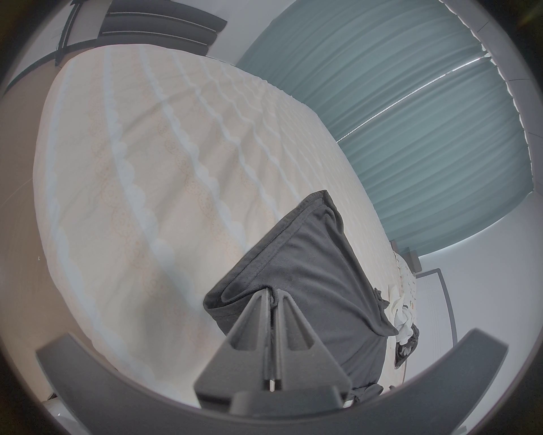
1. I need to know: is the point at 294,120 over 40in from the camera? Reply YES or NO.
NO
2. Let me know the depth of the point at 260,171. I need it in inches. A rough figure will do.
That's 9in.
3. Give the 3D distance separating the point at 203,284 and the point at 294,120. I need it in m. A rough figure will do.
Looks like 0.60m.
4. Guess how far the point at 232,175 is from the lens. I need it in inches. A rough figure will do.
Roughly 7in from the viewpoint.
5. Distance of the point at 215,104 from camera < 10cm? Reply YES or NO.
NO
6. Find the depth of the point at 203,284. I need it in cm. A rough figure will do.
About 12cm.
